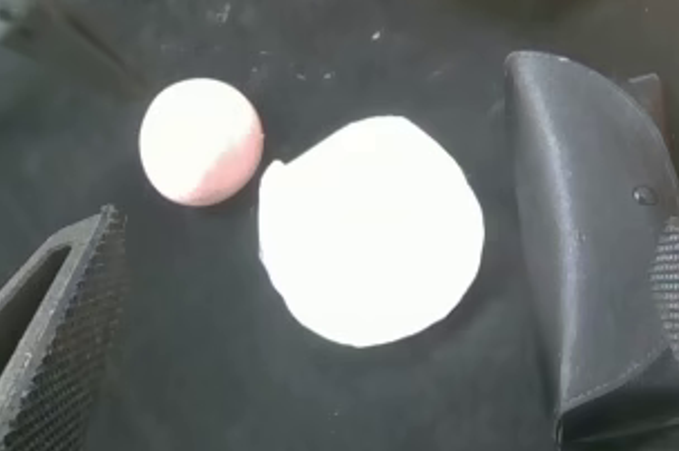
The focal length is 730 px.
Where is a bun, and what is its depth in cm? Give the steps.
Position in the image: (202, 139)
Edges: (201, 79), (201, 206)
Size in pixels = 206 - 79 = 127 px
True size ≈ 6.8 cm
Depth = focal length × true size / size in pixels = 730 × 6.8 / 127 = 39.1 cm
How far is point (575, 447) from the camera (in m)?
0.286
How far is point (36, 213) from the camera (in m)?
0.452
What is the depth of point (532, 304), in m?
0.318
